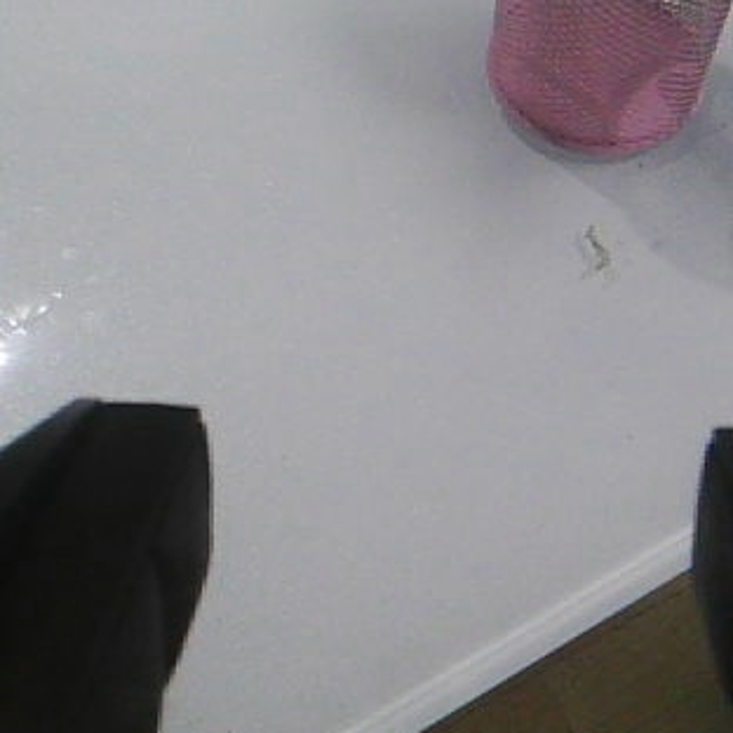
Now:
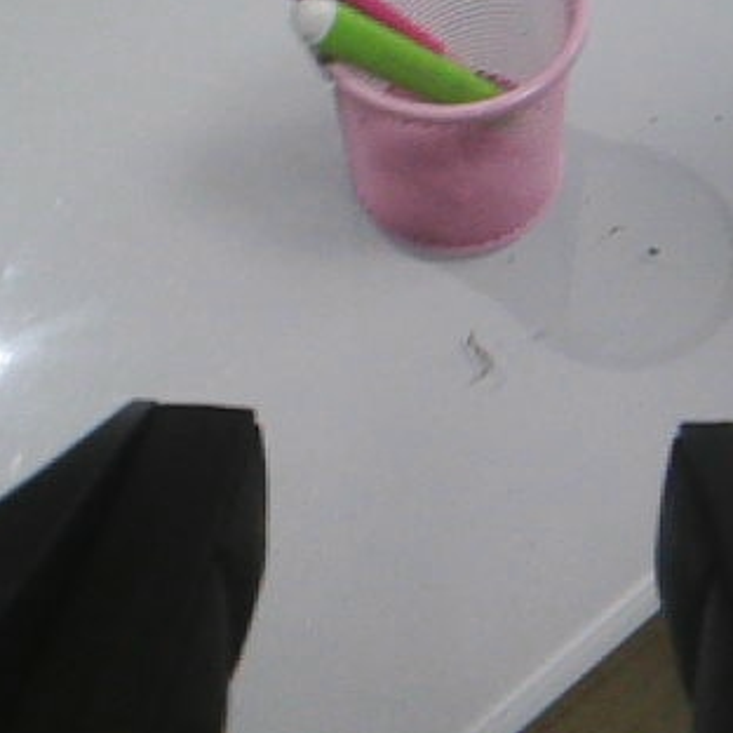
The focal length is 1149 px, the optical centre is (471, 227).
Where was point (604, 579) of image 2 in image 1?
hidden
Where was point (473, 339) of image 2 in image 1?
[591, 233]
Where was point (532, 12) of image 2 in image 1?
out of view
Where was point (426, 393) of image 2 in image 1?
[536, 277]
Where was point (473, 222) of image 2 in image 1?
[612, 113]
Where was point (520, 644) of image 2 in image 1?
[606, 532]
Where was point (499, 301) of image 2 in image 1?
[621, 204]
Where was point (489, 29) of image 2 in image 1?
out of view
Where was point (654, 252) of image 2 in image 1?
out of view
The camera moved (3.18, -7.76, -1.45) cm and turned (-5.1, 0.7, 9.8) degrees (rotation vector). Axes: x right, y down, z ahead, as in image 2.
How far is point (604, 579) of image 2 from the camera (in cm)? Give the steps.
Same point in image 1: hidden, so can't triangulate
Depth ≈ 36.5 cm
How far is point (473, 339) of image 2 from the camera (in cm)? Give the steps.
Same point in image 1: (591, 233)
Lens distortion: small
Corrected for the turn = (591, 233) rotated by (5.1, -0.7, -9.8) degrees = (568, 112)
Parallax in y = 112 - 339 = -227 px
Pixels from centre = 112 - 227 = -115 px
Depth = (focal length * move down - pixels from centre * move ahead) / parallax = (1149 * (-7.76) - (-115) * (-1.45)) / (-227) = (-8916.24 - 166.75) / (-227) = -9082.99 / (-227) = 40.0 cm
